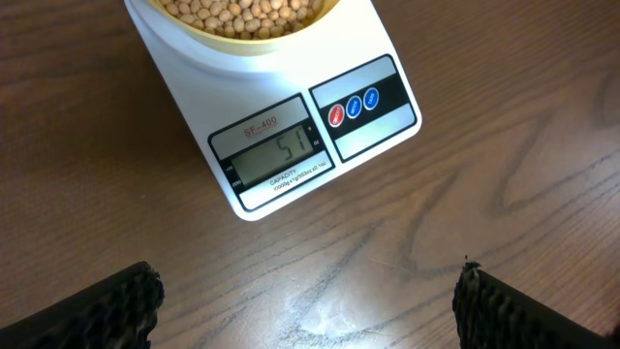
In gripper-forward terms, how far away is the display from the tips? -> Approx. 11.7 cm
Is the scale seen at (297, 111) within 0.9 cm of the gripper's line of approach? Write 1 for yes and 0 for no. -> 0
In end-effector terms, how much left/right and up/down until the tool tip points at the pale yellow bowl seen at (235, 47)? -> 3.9 cm to the left; 6.0 cm up
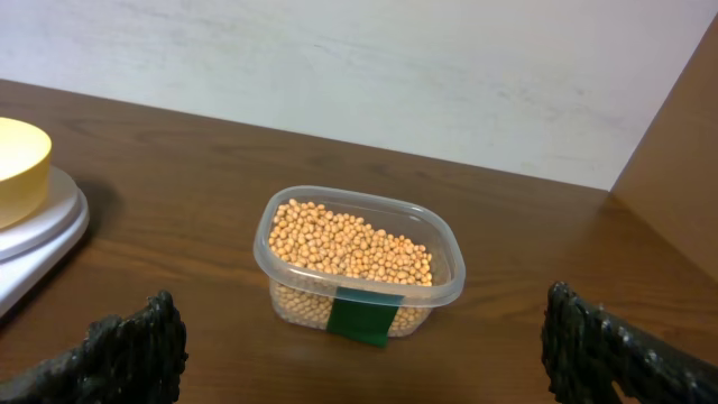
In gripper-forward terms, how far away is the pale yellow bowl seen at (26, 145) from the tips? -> Approx. 20.1 cm
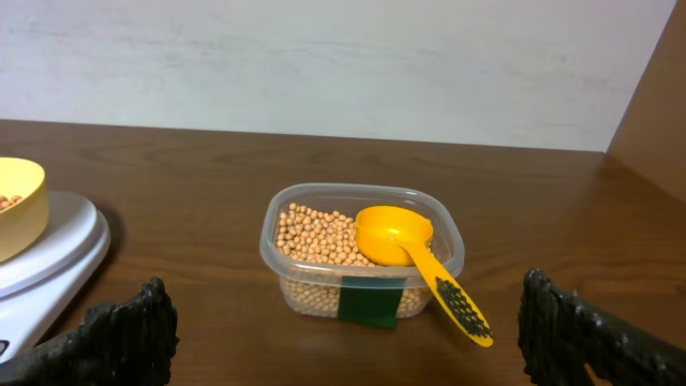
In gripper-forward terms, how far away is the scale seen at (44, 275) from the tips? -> Approx. 14.1 cm
